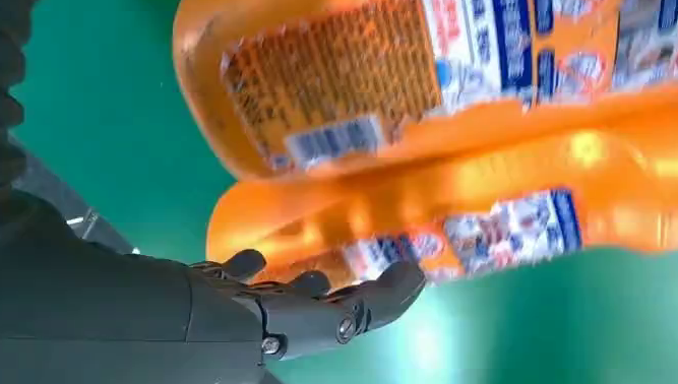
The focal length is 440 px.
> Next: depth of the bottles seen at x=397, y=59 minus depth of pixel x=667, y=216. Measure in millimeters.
-33 mm
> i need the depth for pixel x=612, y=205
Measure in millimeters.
177 mm
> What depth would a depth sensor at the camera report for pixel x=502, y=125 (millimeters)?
153 mm
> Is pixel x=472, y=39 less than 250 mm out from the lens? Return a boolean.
True
